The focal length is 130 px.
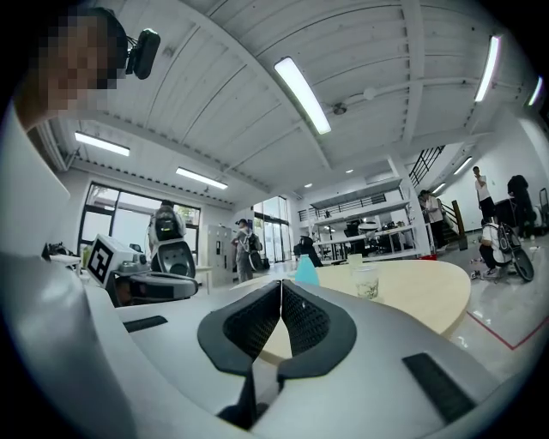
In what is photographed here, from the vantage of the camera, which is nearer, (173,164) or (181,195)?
(173,164)

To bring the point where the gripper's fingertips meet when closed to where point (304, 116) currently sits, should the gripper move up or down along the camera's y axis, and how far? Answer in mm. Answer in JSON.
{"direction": "up", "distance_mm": 1673}

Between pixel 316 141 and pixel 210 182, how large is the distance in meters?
2.435

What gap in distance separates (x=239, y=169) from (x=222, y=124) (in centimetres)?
129.2

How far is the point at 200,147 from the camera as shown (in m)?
2.124

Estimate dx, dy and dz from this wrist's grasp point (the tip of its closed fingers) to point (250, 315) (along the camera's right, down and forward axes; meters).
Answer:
(-0.010, 0.007, -0.039)

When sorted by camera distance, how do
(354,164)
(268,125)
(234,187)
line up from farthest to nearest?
(234,187) → (354,164) → (268,125)

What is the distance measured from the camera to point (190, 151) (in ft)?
6.912

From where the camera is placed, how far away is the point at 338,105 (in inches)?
48.98

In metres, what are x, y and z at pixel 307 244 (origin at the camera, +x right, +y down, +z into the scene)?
(0.424, 0.394, 1.898)

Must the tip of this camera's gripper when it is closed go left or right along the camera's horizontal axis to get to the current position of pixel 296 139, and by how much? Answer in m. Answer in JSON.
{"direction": "right", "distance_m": 0.334}

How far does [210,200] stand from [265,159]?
2747 mm

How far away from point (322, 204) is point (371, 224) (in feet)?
3.639

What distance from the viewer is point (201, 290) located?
2929 millimetres

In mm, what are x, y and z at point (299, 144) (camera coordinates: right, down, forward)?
(413, -1493, 2383)

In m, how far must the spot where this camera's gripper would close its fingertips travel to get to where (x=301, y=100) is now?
1.860

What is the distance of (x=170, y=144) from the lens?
176.1 centimetres

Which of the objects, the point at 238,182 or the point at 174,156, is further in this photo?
the point at 238,182

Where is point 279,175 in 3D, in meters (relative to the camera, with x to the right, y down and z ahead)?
(-0.001, -1.193, 3.462)

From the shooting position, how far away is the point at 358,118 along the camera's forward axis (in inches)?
68.14

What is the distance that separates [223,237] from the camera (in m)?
3.990

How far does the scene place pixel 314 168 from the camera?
126.67 inches

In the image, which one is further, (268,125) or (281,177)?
(281,177)

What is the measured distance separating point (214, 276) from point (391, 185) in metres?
4.985

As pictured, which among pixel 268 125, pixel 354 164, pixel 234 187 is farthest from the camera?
pixel 234 187

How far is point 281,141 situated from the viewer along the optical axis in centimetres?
229.7

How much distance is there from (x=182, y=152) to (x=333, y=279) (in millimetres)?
2970
